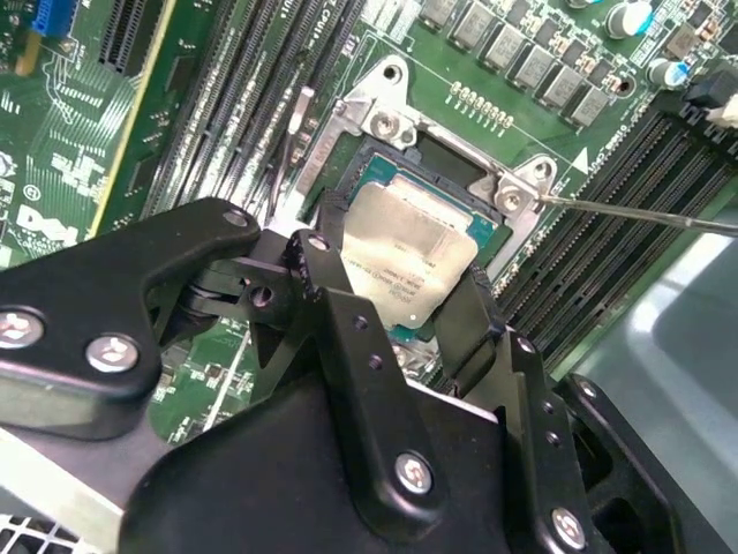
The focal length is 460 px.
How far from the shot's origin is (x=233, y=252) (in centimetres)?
10.2

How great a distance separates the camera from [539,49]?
0.125 m

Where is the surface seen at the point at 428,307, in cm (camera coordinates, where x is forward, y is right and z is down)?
(15.7, 2.1, 1.2)

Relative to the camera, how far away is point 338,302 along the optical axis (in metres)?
0.091

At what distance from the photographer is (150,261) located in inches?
3.20

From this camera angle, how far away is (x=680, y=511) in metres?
0.089

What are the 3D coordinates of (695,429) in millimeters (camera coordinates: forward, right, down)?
(134, 98, 46)

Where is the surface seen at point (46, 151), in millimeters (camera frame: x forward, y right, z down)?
(142, -101, -38)

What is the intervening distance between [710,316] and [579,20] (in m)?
0.103

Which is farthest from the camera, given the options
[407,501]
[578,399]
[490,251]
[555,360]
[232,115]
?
[555,360]

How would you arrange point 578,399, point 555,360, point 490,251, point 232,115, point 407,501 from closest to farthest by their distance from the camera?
point 407,501, point 578,399, point 232,115, point 490,251, point 555,360

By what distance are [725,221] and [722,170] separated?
20 mm

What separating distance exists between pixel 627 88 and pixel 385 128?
7.5cm

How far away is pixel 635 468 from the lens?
3.82 inches

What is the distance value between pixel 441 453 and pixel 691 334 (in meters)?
0.120

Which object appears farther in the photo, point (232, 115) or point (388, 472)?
point (232, 115)

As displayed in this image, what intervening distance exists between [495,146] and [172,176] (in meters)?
0.102

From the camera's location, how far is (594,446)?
0.349ft

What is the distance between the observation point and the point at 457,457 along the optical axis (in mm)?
80

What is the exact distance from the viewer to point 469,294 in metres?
0.146

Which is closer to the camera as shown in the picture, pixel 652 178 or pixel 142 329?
pixel 142 329

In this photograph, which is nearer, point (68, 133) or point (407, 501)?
point (407, 501)

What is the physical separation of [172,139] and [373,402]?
0.353 feet
